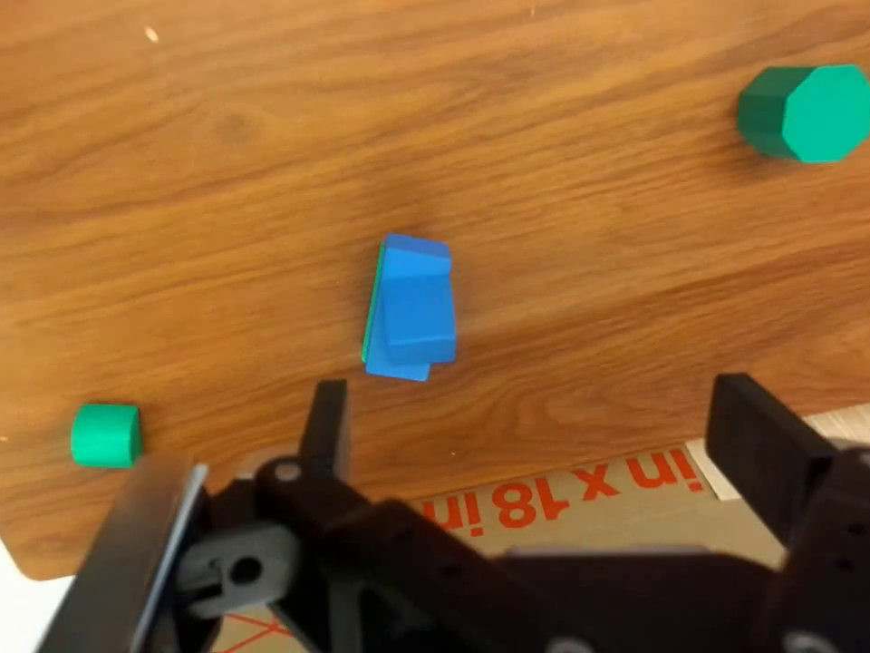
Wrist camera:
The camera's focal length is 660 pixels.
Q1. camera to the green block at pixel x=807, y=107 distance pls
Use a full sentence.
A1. The distance between the lens and the green block at pixel x=807, y=107 is 268 mm.

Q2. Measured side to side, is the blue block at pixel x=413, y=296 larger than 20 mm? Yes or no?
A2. yes

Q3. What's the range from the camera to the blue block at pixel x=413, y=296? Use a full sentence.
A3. The distance from the camera to the blue block at pixel x=413, y=296 is 303 mm.

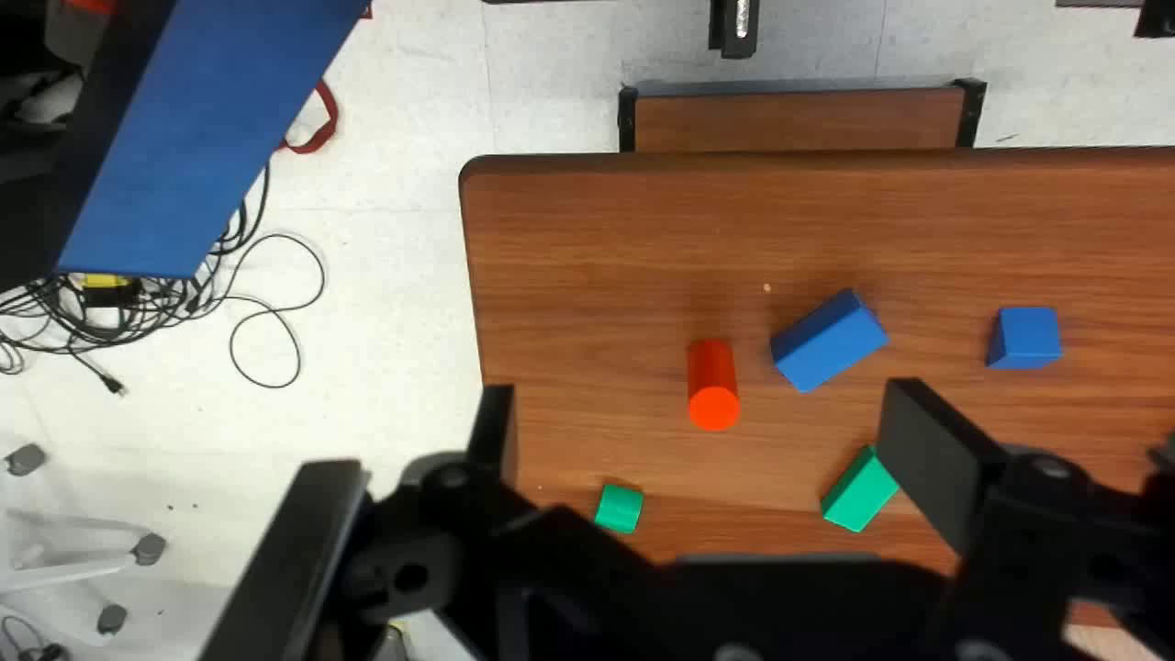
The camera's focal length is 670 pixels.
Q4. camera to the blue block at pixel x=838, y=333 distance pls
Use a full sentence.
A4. The distance between the lens and the blue block at pixel x=838, y=333 is 394 mm.

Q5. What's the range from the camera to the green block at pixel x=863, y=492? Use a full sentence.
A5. The distance from the camera to the green block at pixel x=863, y=492 is 457 mm.

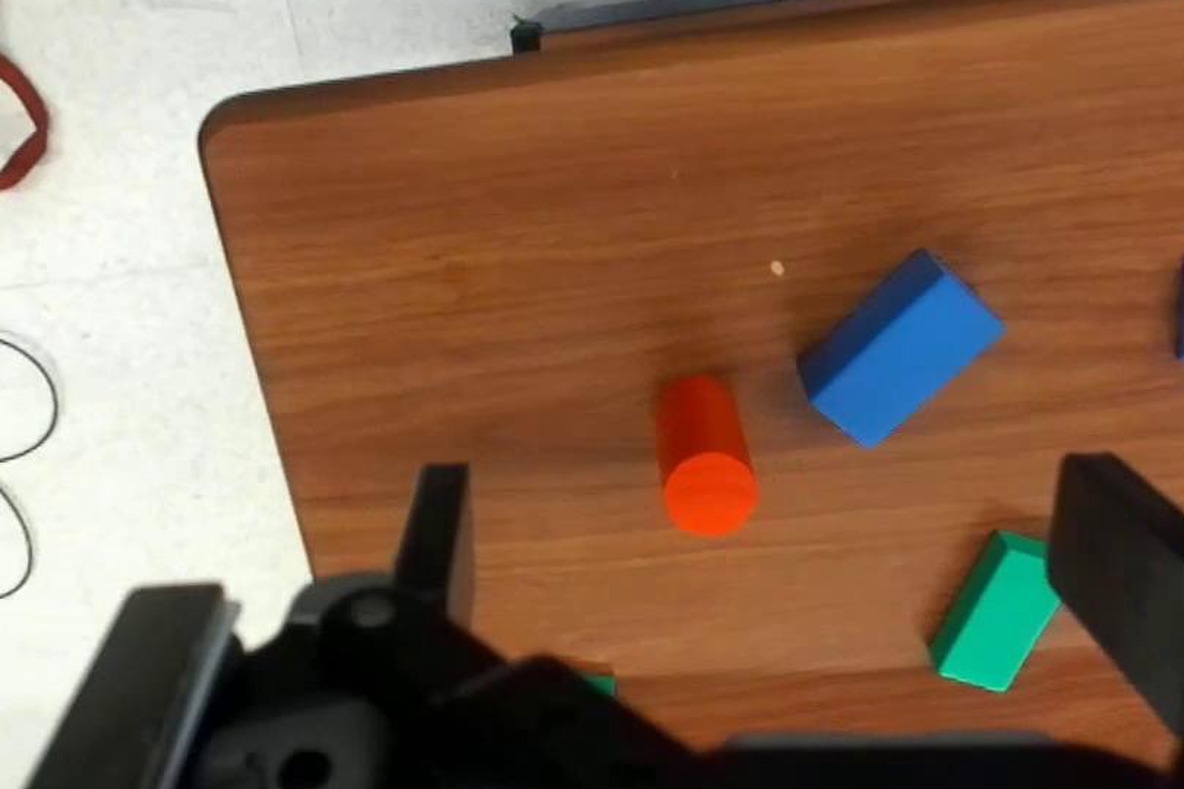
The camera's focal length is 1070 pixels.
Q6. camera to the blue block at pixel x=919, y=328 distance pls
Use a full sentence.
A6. The distance between the lens and the blue block at pixel x=919, y=328 is 346 mm.

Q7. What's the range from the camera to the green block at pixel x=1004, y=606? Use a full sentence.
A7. The distance from the camera to the green block at pixel x=1004, y=606 is 403 mm.

